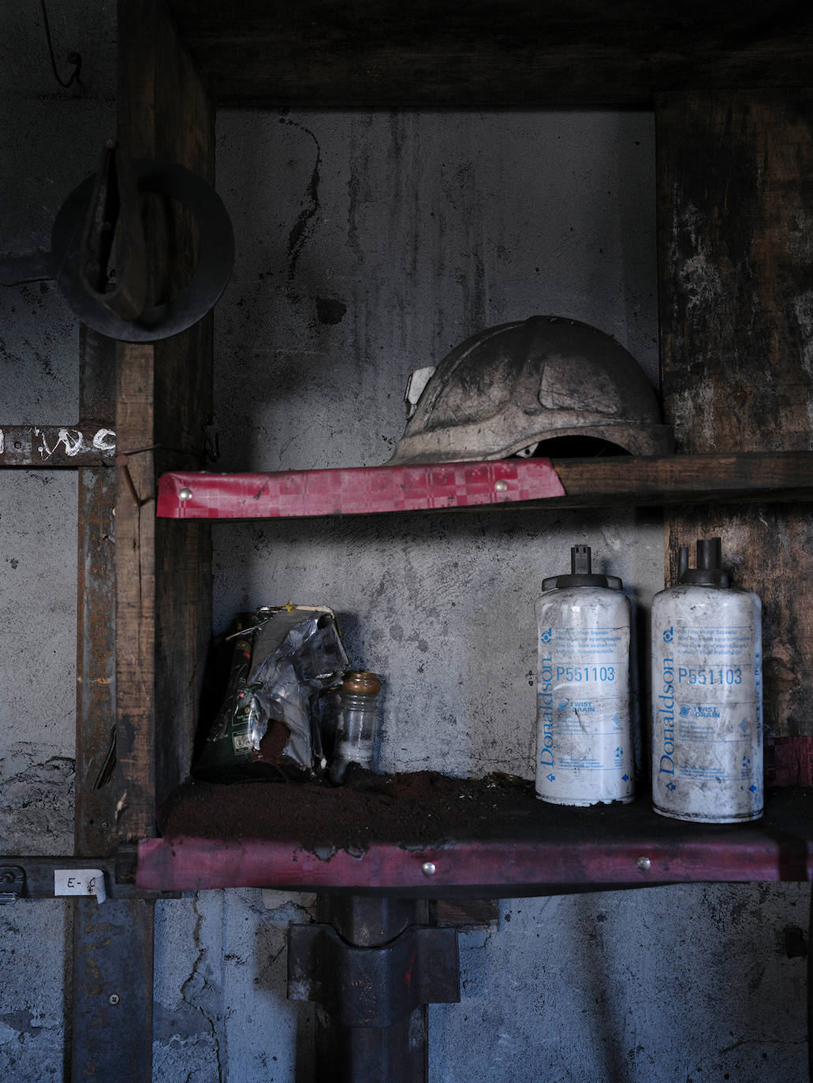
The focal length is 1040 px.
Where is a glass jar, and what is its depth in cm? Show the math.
Location: (356, 723)
Endpoints: (341, 781), (364, 671)
Size in the image = sqrt((364 - 341)^2 + (781 - 671)^2) = 112 px
Actual size: about 10.9 cm
Depth = focal length * actual size / size in the image = 1040 * 10.9 / 112 = 101.2 cm
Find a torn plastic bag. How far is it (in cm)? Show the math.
Location: (275, 697)
Endpoints: (236, 779), (315, 608)
Size in the image = sqrt((315 - 236)^2 + (779 - 608)^2) = 188 px
Actual size: about 17.6 cm
Depth = focal length * actual size / size in the image = 1040 * 17.6 / 188 = 97.4 cm
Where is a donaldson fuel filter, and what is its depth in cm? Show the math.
Location: (706, 694)
Endpoints: (703, 541), (708, 822)
Size in the image = sqrt((708 - 703)^2 + (822 - 541)^2) = 281 px
Actual size: about 24.2 cm
Depth = focal length * actual size / size in the image = 1040 * 24.2 / 281 = 89.6 cm
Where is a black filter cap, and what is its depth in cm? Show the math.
Location: (581, 573)
Endpoints: (543, 579), (617, 576)
Size in the image = sqrt((617 - 543)^2 + (579 - 576)^2) = 74 px
Actual size: about 6.8 cm
Depth = focal length * actual size / size in the image = 1040 * 6.8 / 74 = 95.6 cm
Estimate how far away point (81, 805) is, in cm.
105.8
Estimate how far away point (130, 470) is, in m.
0.89
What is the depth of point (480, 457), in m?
0.89
